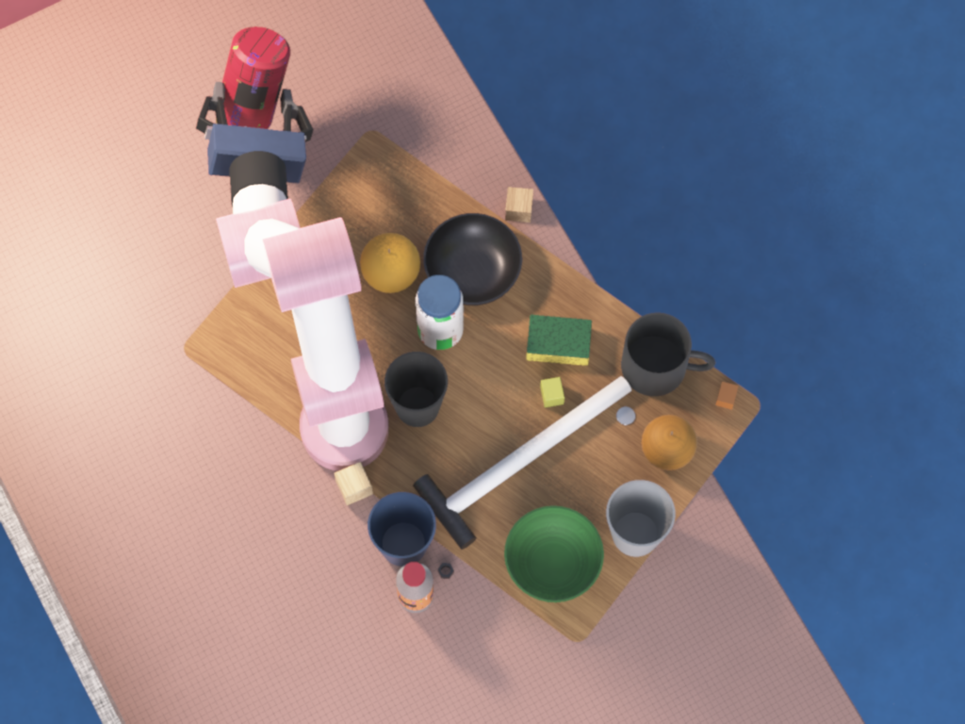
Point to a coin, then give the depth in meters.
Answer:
(626, 416), 3.285 meters

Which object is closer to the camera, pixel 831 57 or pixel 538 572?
pixel 538 572

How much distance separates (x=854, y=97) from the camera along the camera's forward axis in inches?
170.83

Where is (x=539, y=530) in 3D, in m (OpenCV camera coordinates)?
(0.077, 0.226, 3.217)

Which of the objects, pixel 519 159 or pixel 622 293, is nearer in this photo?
pixel 519 159

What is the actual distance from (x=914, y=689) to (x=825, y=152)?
3.224 feet

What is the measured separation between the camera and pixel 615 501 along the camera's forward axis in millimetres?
3169

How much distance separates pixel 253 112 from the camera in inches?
127.67

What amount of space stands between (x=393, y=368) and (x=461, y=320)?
0.122 metres

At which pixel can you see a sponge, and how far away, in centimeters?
(559,339), 328.7 centimeters

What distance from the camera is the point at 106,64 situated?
3466mm

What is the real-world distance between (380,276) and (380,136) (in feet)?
0.819

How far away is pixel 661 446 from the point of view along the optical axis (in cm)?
320.5

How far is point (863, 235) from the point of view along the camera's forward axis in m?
4.248

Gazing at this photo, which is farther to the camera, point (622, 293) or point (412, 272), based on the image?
point (622, 293)

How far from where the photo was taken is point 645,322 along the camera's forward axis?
3.265 metres

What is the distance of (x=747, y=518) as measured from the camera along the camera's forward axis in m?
4.072

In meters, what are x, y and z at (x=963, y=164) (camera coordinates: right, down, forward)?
(0.864, -0.354, 4.296)

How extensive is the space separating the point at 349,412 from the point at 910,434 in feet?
4.564
